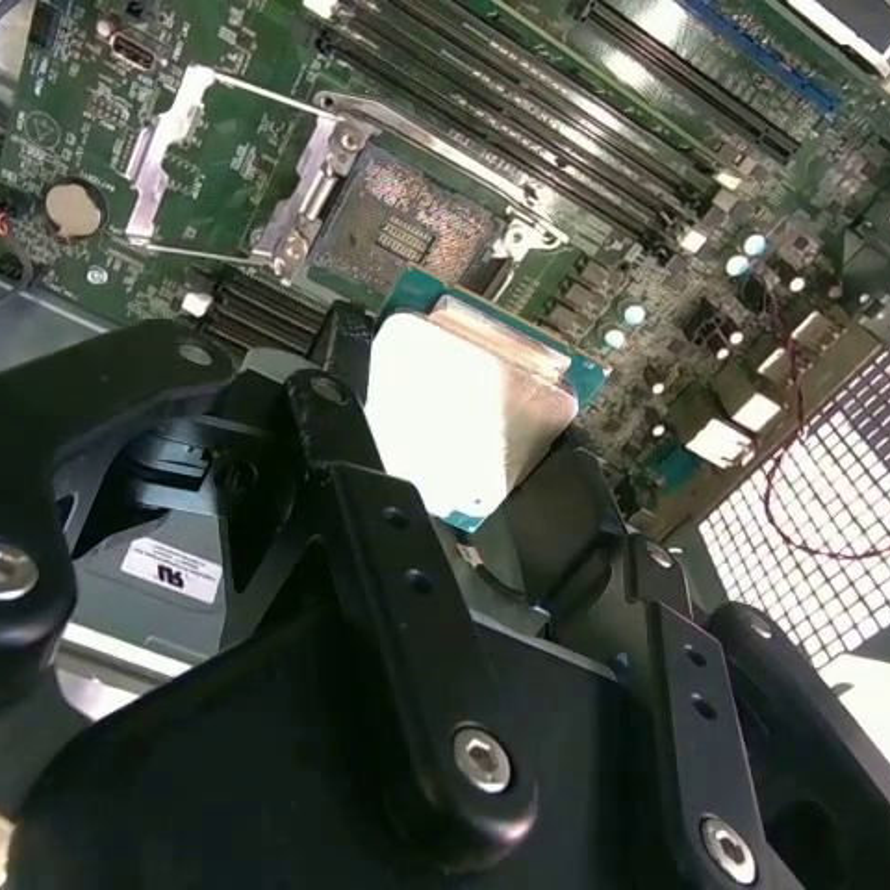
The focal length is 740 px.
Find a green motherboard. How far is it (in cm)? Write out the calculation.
Location: (651, 175)
Edges: (19, 242), (850, 242)
Apparent span = 850 − 19 = 831 px
Real span ≈ 31.9 cm
Depth = focal length × real span ÷ apparent span = 740 × 31.9 ÷ 831 = 28.4 cm
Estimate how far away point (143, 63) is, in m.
0.236
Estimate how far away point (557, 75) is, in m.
0.243
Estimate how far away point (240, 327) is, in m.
0.301
